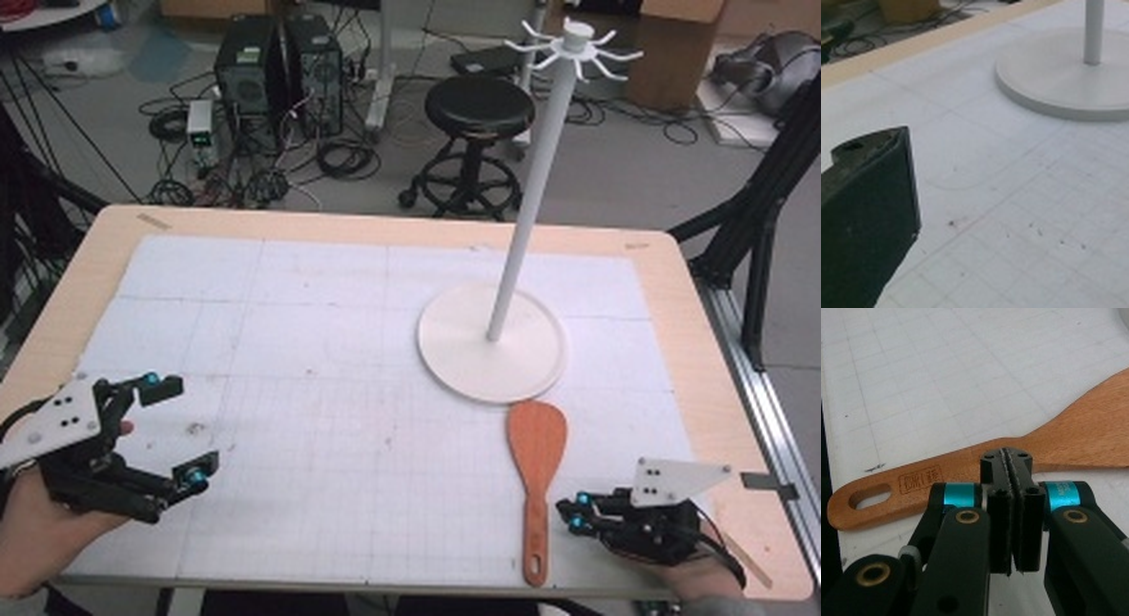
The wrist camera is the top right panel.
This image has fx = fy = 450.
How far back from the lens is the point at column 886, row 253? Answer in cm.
About 8.2 centimetres.

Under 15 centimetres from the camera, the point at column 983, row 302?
No

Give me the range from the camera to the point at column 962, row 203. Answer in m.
Approximately 0.329 metres.

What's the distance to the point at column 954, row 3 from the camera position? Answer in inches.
98.6 inches.

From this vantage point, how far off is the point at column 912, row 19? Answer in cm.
236.5 centimetres.

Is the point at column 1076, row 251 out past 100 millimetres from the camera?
Yes

